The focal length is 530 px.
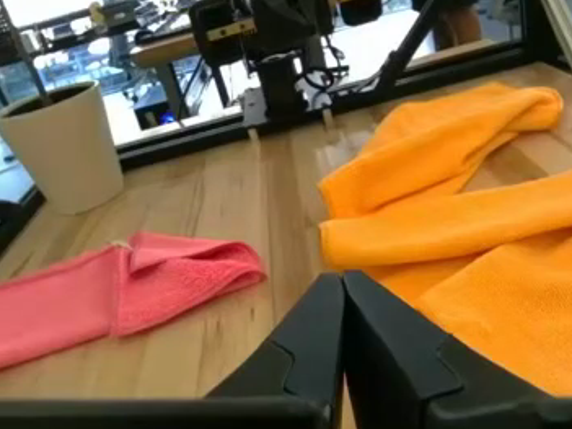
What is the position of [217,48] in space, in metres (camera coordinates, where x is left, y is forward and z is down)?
(0.069, 0.526, -0.167)

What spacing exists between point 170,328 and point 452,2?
0.601 meters

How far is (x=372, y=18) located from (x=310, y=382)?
1.785 feet

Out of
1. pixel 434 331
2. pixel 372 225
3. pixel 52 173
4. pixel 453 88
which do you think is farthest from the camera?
pixel 453 88

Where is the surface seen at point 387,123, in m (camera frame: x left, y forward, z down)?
(-0.123, 0.641, -0.111)

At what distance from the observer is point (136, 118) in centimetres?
277.0

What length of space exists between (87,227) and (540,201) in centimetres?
48.7

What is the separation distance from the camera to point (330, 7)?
0.537 metres

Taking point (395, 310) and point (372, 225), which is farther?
point (372, 225)

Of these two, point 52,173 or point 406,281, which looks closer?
point 406,281

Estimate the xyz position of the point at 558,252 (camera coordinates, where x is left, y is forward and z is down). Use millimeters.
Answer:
(-181, 350, 25)

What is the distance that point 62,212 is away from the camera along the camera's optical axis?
2.249ft

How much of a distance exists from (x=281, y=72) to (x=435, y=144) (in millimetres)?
313

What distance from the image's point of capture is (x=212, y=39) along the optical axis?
0.521 m

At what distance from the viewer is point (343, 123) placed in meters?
0.718

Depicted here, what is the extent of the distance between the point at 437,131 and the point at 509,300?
0.720 ft

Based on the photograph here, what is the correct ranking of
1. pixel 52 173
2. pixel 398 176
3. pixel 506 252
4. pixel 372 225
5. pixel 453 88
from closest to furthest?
pixel 506 252, pixel 372 225, pixel 398 176, pixel 52 173, pixel 453 88

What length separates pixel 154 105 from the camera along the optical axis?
2704 millimetres

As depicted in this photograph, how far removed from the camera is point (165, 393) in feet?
1.140

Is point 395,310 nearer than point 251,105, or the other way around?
point 395,310

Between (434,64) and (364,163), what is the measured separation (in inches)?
15.33

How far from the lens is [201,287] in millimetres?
426

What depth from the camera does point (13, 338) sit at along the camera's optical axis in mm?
434
